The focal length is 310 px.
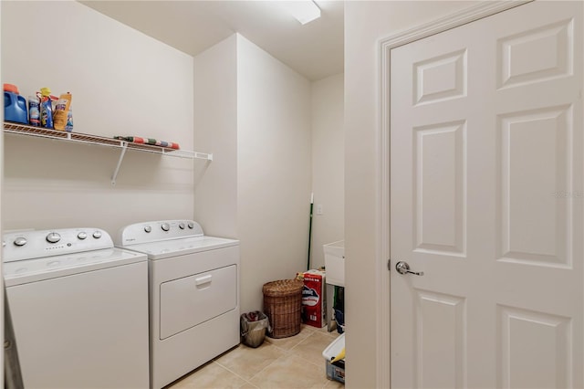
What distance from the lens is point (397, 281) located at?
1.60 m

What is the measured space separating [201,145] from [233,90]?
62 centimetres

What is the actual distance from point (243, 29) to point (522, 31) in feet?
6.68

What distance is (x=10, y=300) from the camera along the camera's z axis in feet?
4.63

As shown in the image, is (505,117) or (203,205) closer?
(505,117)

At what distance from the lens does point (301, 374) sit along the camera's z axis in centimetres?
216

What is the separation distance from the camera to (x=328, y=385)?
2.04 metres

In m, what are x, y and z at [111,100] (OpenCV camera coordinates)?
(-1.42, -0.74, 2.43)

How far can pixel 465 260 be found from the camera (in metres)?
1.41

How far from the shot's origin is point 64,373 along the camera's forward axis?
157cm

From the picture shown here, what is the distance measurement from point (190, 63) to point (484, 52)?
8.42ft

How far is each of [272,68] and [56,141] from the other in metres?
1.93

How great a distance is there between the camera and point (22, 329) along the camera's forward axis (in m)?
1.44

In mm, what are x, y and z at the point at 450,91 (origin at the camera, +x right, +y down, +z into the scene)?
(742, -481, 1443)

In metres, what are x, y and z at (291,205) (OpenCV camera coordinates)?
(0.00, 0.12, 3.32)

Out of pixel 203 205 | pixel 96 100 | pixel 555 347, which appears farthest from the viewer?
pixel 203 205

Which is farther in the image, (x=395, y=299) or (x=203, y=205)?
(x=203, y=205)

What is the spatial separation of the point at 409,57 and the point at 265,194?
1.79 metres

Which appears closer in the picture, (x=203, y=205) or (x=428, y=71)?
(x=428, y=71)

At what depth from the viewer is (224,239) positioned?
8.67 feet

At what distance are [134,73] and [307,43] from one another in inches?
60.2

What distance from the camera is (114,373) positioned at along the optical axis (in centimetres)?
176

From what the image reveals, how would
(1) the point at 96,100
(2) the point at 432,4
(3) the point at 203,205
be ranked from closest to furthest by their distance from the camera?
1. (2) the point at 432,4
2. (1) the point at 96,100
3. (3) the point at 203,205
